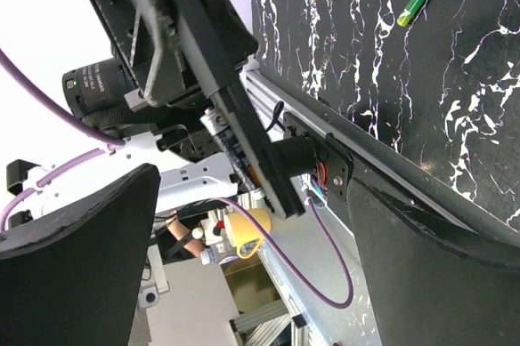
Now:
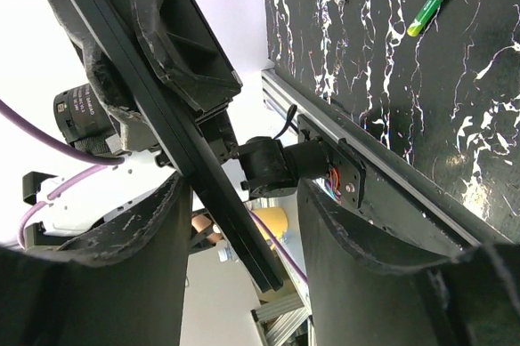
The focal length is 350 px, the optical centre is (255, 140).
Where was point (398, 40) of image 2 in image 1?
[387, 31]
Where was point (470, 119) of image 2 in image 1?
[458, 103]
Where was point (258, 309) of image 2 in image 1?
[237, 318]
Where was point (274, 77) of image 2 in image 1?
[259, 78]
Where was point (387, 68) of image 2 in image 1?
[376, 60]
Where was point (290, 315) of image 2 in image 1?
[269, 324]
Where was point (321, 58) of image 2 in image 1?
[309, 54]
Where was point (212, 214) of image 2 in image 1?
moved
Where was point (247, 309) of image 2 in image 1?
[226, 319]
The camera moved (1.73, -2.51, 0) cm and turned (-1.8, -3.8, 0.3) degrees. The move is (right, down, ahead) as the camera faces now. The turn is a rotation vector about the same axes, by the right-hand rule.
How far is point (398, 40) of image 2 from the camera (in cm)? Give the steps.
Same point in image 1: (387, 31)
Lens distortion: small
Corrected for the turn = (387, 31) rotated by (1.8, 3.8, -0.3) degrees = (415, 15)
Parallax in y = 15 - 40 = -25 px
Pixels from centre = 15 - 140 = -125 px
Depth = (focal length * move down - pixels from centre * move ahead) / parallax = (350 * (-2.51) - (-125) * 0) / (-25) = (-878.5 - 0) / (-25) = -878.5 / (-25) = 35.1 cm
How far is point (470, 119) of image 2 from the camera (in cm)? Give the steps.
Same point in image 1: (458, 103)
Lens distortion: small
Corrected for the turn = (458, 103) rotated by (1.8, 3.8, -0.3) degrees = (491, 89)
Parallax in y = 89 - 119 = -30 px
Pixels from centre = 89 - 140 = -51 px
Depth = (focal length * move down - pixels from centre * move ahead) / parallax = (350 * (-2.51) - (-51) * 0) / (-30) = (-878.5 - 0) / (-30) = -878.5 / (-30) = 29.3 cm
